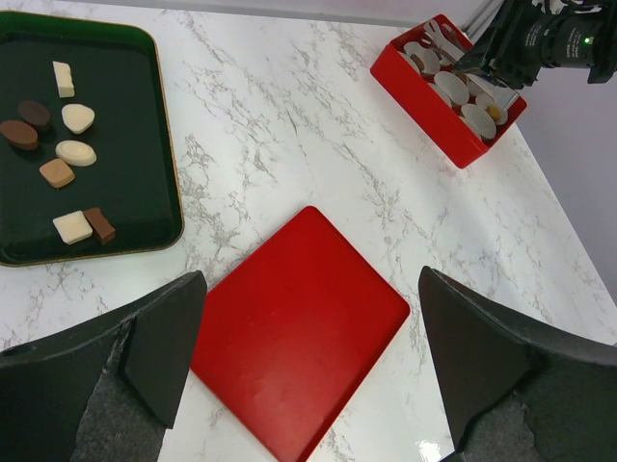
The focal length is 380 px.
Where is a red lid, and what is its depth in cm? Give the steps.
Pixel: (303, 318)
Edge pixels: (226, 406), (371, 267)
Span in pixels = sqrt((371 - 226)^2 + (406 - 267)^2) = 201 px
True span: about 24.5 cm
Depth = focal length * true span / span in pixels = 380 * 24.5 / 201 = 46.3 cm
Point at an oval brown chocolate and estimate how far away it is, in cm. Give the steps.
Pixel: (33, 111)
Edge pixels: (22, 101), (48, 127)
Span in pixels = sqrt((48 - 22)^2 + (127 - 101)^2) = 37 px
True span: about 3.9 cm
Depth = focal length * true span / span in pixels = 380 * 3.9 / 37 = 40.1 cm
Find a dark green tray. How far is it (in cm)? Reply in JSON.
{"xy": [131, 182], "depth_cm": 43.6}
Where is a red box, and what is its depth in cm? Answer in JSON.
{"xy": [438, 119], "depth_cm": 63.4}
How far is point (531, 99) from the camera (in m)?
0.798
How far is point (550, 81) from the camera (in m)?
0.762
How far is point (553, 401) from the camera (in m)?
0.066
